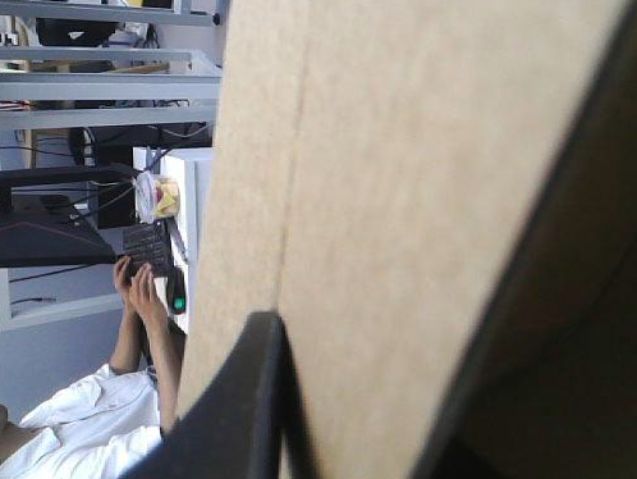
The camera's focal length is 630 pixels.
- depth gap point 81,302 vs point 22,215: 1.38 m
- point-to-point distance point 81,302–point 33,251: 1.68 m
- camera-to-point 201,429 distance: 0.08 m
- nearest pick (point 32,300, point 33,251): Point 33,251
- range to point 92,292: 3.19 m
- Euclidean point 201,429–point 92,292: 3.32 m
